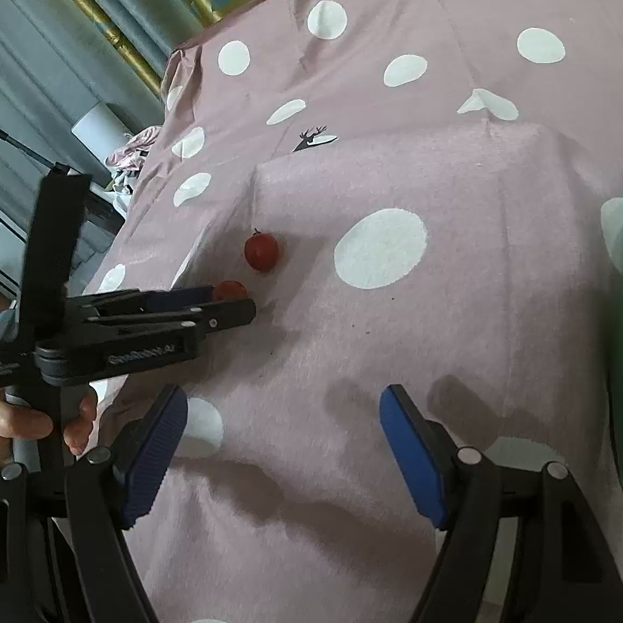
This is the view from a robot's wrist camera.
**Say someone nudges the cloth at (432, 131) straight away from the middle of the picture. Would it slide right or left?**
Right

**Suppose someone pokes the cloth at (432, 131) so it slides left in the picture; does it go away from the centre or toward the centre of the frame?**
Toward the centre

